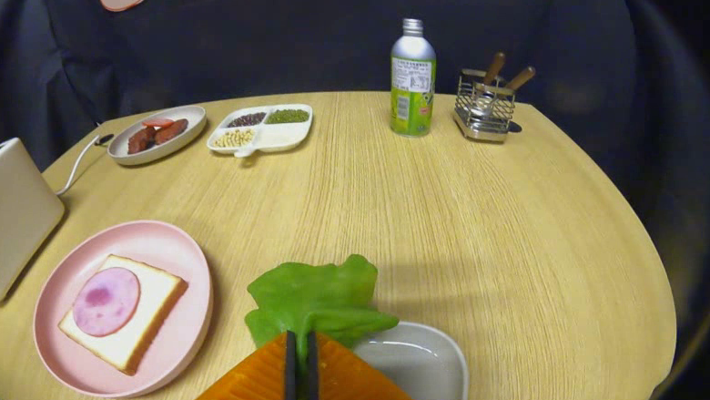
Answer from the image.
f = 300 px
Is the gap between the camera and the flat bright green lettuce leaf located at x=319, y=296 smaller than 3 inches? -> No.
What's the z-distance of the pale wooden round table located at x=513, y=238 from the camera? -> Approx. 10.7 inches.
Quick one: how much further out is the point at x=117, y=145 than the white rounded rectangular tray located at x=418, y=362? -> Approx. 10.8 inches.
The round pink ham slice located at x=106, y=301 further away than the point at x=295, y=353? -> Yes.
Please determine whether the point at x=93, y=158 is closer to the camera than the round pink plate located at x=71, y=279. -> No.
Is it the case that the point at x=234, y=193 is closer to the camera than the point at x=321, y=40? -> Yes.
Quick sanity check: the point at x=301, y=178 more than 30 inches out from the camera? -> No.
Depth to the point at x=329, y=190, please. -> Approx. 13.1 inches.
